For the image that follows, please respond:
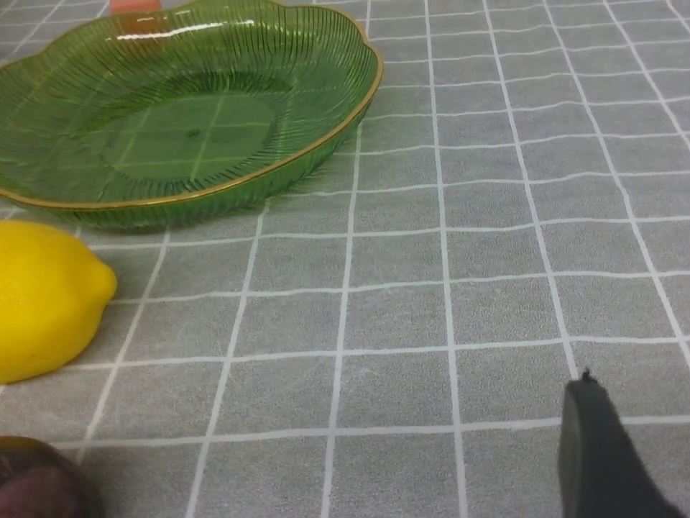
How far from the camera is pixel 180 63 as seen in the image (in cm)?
48.0

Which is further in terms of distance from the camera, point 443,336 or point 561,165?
point 561,165

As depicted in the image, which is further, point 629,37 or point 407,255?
point 629,37

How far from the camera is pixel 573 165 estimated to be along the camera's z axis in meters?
0.356

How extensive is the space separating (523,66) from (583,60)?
43mm

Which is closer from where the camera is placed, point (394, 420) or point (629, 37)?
point (394, 420)

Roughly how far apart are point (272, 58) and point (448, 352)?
0.931ft

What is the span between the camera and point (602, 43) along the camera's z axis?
0.458 meters

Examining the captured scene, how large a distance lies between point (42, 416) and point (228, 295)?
3.52 inches

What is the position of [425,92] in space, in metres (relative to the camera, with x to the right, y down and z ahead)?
(0.053, -0.110, 0.432)

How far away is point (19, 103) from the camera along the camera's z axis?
1.379ft

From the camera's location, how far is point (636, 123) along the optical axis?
1.248 feet

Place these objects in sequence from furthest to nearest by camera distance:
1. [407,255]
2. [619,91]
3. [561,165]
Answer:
[619,91], [561,165], [407,255]

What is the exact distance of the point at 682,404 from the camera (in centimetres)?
23.9

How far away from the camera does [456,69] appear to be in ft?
1.481

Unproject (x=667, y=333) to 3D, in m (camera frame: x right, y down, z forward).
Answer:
(0.135, 0.031, 0.264)

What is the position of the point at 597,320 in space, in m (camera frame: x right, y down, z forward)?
(0.109, 0.027, 0.273)

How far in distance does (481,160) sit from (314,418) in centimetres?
18.7

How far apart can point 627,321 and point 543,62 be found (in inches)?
9.38

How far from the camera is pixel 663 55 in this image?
43.7cm

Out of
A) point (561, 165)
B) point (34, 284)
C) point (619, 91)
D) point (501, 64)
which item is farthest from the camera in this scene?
point (501, 64)

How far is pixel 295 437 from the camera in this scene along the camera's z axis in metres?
0.251
